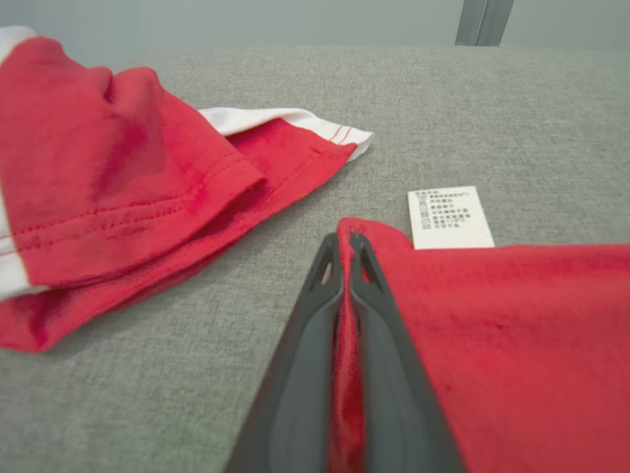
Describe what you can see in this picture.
My dark gripper fingers are closed around the edge of a red cloth item with a white printed label, on a grey textured surface, with another red and white cloth item lying crumpled to the left.
What is the distance between the spot at pixel [563, 21] and the garment @ [572, 342], measured point to point? A rough figure will do.
0.58 m.
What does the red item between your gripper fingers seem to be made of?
It seems to be made of soft fabric.
